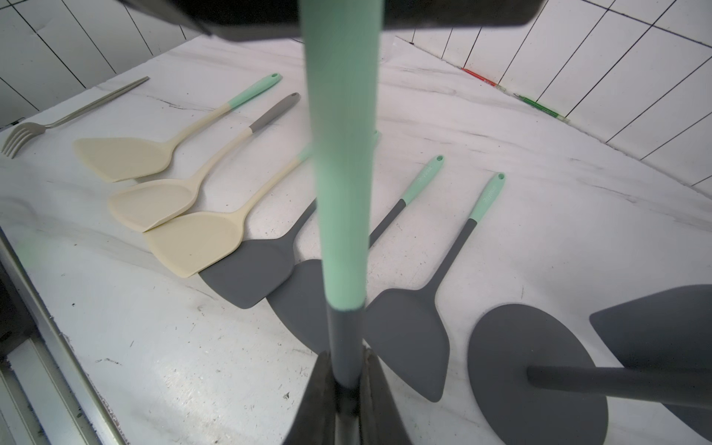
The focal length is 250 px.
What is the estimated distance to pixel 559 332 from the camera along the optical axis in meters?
0.283

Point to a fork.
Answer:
(23, 134)

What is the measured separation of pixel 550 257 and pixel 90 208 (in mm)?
613

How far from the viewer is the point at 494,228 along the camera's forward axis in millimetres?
342

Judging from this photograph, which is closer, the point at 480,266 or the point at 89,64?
the point at 480,266

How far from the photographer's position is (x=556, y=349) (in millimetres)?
275

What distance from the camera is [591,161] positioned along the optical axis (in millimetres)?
402

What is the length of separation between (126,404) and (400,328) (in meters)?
0.280

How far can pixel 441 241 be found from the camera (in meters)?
0.331

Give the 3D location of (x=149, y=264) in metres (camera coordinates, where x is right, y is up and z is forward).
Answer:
(-0.240, -0.047, 0.303)

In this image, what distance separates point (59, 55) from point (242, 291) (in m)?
0.561

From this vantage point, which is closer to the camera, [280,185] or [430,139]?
[280,185]

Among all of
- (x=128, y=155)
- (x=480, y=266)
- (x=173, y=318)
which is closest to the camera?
(x=173, y=318)

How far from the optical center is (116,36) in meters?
0.479

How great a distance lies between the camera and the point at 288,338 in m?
0.273

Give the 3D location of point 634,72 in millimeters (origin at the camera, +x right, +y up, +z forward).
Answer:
(439, 212, 377)

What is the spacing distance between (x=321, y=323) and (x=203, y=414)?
0.452ft

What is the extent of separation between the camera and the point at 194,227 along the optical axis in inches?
11.94
